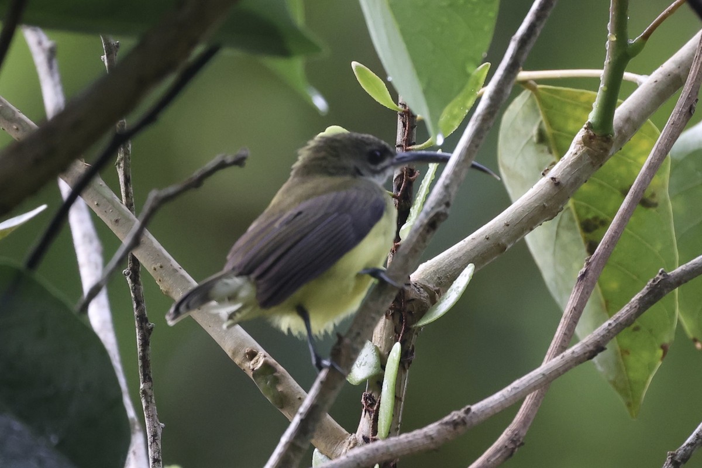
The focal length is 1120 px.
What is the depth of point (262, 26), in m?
0.173
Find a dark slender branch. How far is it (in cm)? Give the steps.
Position in the image: (398, 307)
Endpoints: (372, 439), (401, 97)
Size in pixels = √((401 - 372)² + (439 - 97)²) = 343 px
True size ≈ 8.8 cm
Distance from the camera = focal length × true size / size in pixels = 1120 × 8.8 / 343 = 28.7 cm
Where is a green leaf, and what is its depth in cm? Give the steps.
Position in the image: (588, 224)
Endpoints: (540, 86), (642, 401)
Size in pixels = √((642 - 540)² + (401 - 86)²) = 331 px
True size ≈ 9.6 cm
Distance from the camera = focal length × true size / size in pixels = 1120 × 9.6 / 331 = 32.5 cm
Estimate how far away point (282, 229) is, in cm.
31.4
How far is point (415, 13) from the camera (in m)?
0.191
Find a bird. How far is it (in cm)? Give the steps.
Position in the image: (312, 240)
Endpoints: (233, 324), (396, 153)
Size in pixels = √((396 - 233)² + (324 - 153)²) = 236 px
True size ≈ 6.6 cm
Distance from the camera = focal length × true size / size in pixels = 1120 × 6.6 / 236 = 31.3 cm
